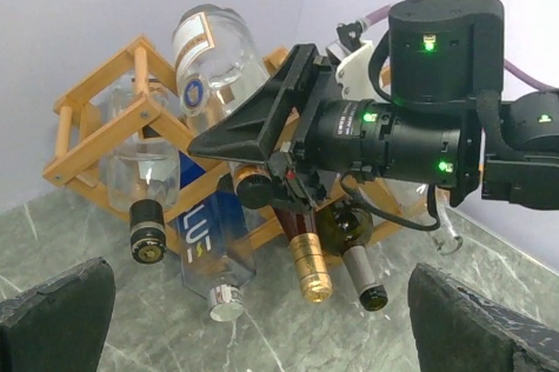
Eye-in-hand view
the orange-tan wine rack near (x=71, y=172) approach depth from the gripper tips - 24.1 cm.
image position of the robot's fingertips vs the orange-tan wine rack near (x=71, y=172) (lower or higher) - Lower.
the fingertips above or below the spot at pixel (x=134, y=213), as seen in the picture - Below.
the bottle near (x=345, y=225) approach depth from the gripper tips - 27.5 cm.
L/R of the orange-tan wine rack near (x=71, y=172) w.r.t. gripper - Left.
